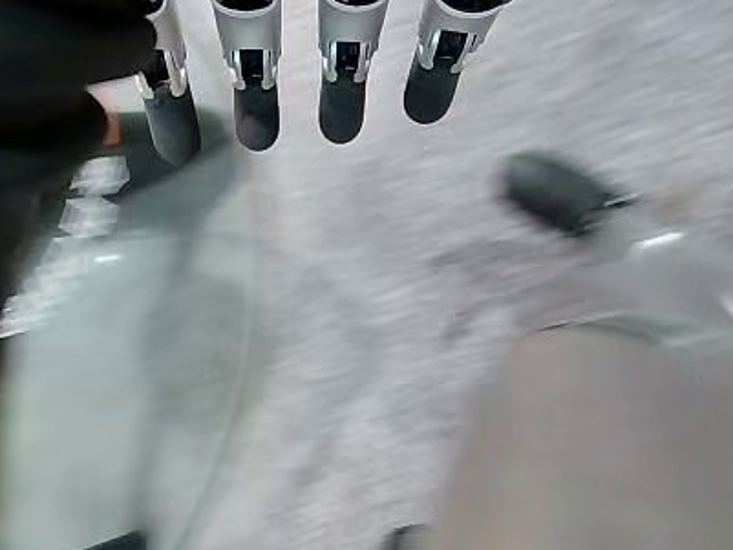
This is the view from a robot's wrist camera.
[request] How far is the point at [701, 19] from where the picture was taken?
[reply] Roughly 61.1 centimeters.
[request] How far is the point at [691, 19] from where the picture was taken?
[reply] Roughly 61.2 centimeters.
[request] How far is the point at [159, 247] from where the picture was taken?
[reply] Roughly 75.9 centimeters.
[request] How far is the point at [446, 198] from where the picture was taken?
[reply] Roughly 67.1 centimeters.
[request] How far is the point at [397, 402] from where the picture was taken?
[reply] Roughly 69.5 centimeters.
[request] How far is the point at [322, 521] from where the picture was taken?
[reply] Roughly 72.7 centimeters.
